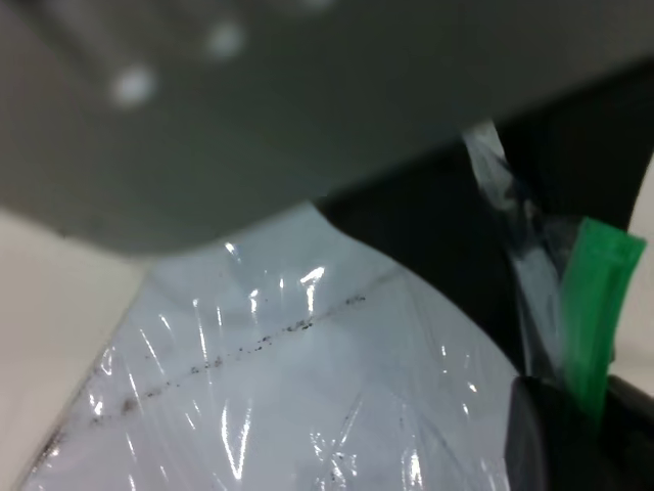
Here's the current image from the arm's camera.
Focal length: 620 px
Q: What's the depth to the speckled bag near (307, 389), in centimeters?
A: 27.0
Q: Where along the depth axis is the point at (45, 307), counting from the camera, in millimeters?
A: 285
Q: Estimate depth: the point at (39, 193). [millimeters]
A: 295
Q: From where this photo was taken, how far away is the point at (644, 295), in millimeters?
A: 272
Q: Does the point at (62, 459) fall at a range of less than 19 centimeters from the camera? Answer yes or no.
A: no
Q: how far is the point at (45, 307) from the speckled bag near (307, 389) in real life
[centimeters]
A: 12.5
